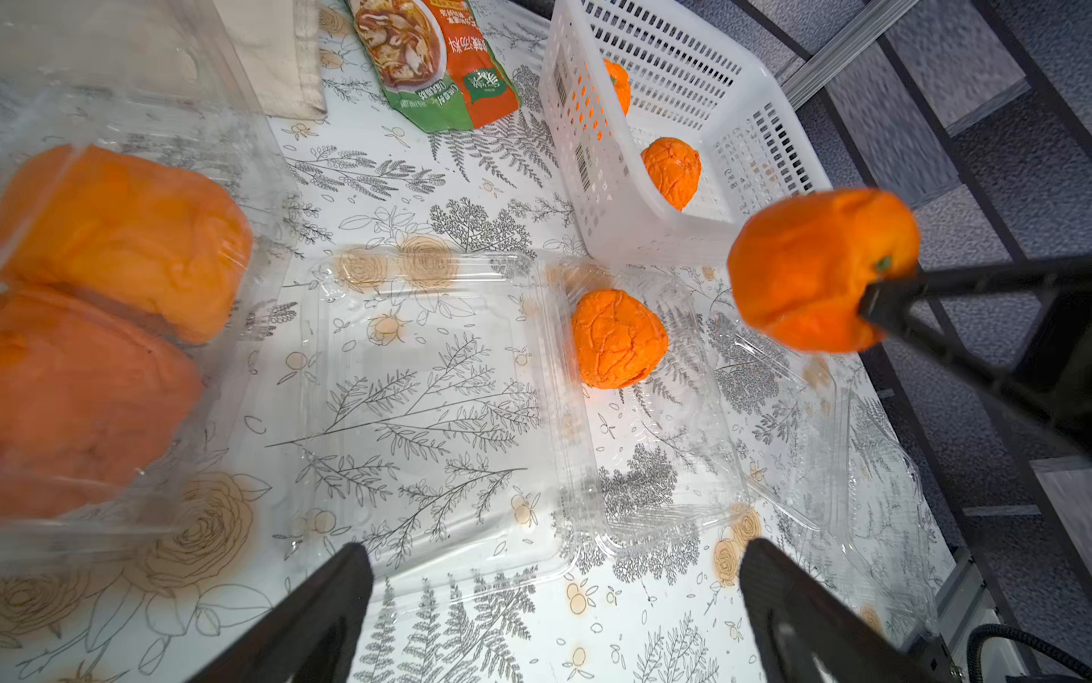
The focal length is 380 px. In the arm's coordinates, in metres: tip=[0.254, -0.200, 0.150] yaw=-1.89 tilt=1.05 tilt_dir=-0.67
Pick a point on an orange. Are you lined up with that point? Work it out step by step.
Orange: at (620, 333)
Spot straight below the gripper: (418, 556)
Gap right in the picture ~ 0.098 m
Gap up in the picture ~ 0.121 m
Picture right, in the arm's axes = (cos(yaw), sin(yaw)) = (cos(-1.89), sin(-1.89)) = (-0.314, -0.949)
Picture up, in the arm's axes = (-sin(yaw), cos(yaw)) = (0.949, -0.314)
Move = gap right * picture right + gap up * picture up = 0.098 * (-0.314, -0.949) + 0.121 * (0.949, -0.314) = (0.084, -0.131) m
Target = tip + move = (0.254, -0.200) + (0.084, -0.131) = (0.338, -0.331) m
Distance to move = sqrt(0.084**2 + (-0.131)**2) = 0.156 m
Lined up (within 0.02 m)? 0.156 >= 0.02, so no
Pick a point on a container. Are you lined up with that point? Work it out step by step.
Container: at (123, 77)
Spot straight below the gripper: (418, 556)
Gap right in the picture ~ -0.185 m
Gap up in the picture ~ 0.205 m
Picture right, in the arm's axes = (cos(yaw), sin(yaw)) = (cos(-1.89), sin(-1.89)) = (-0.314, -0.949)
Picture up, in the arm's axes = (-sin(yaw), cos(yaw)) = (0.949, -0.314)
Move = gap right * picture right + gap up * picture up = -0.185 * (-0.314, -0.949) + 0.205 * (0.949, -0.314) = (0.253, 0.111) m
Target = tip + move = (0.254, -0.200) + (0.253, 0.111) = (0.507, -0.089) m
Distance to move = sqrt(0.253**2 + 0.111**2) = 0.276 m
Lined up (within 0.02 m)? 0.276 >= 0.02, so no
